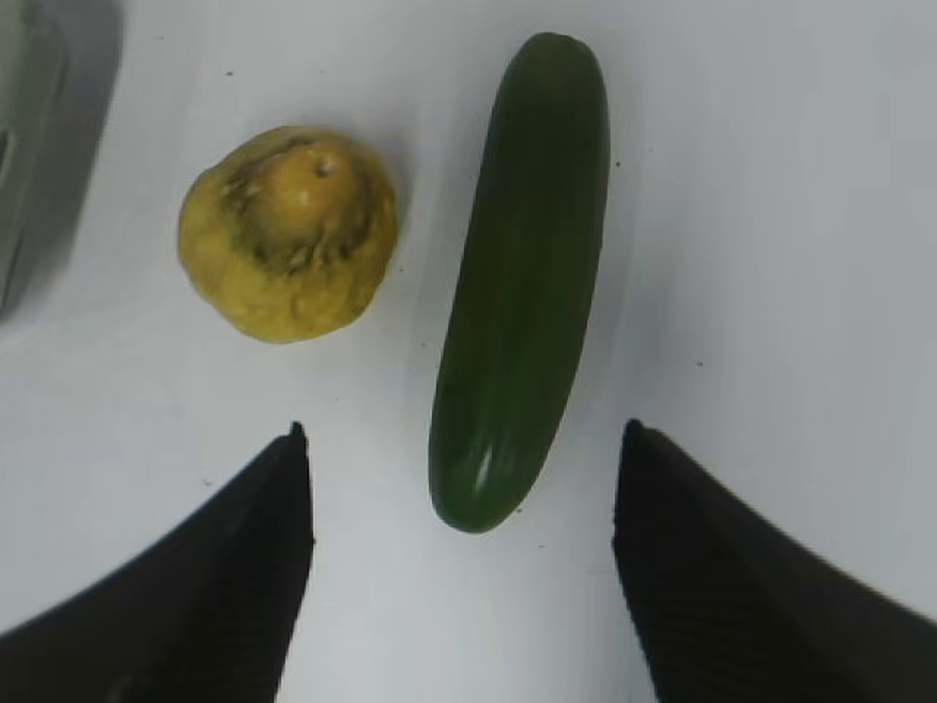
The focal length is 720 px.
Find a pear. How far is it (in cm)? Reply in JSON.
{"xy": [289, 232], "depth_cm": 20.4}
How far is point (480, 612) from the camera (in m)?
0.267
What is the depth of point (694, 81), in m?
0.286
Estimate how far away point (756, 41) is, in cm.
28.9
